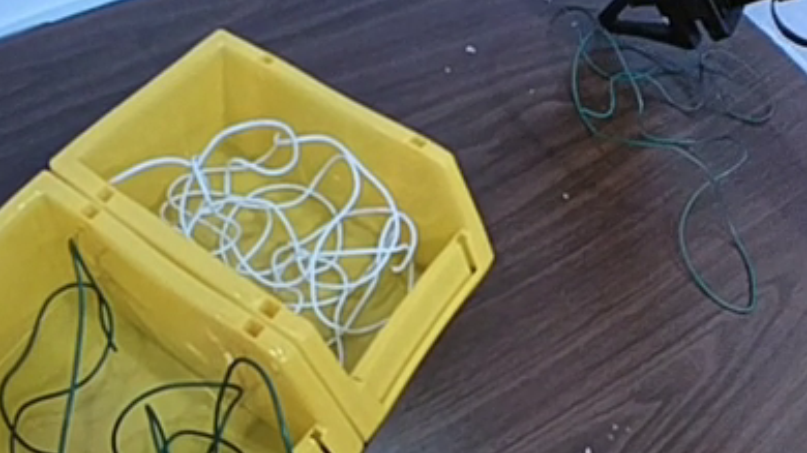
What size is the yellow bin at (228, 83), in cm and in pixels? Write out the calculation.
Physical size ≈ 18.2 cm
Edge pixels: (155, 79), (442, 326)
Apparent size = √((442 − 155)² + (326 − 79)²) = 379 px
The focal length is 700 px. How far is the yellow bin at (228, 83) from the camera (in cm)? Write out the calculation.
Depth = focal length × physical size / apparent size = 700 × 18.2 / 379 = 33.6 cm
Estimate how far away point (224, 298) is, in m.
0.265
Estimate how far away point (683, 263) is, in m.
0.402
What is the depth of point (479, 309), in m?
0.367
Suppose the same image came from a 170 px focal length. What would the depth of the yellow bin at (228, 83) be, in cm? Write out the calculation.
Depth = focal length × physical size / apparent size = 170 × 18.2 / 379 = 8.2 cm
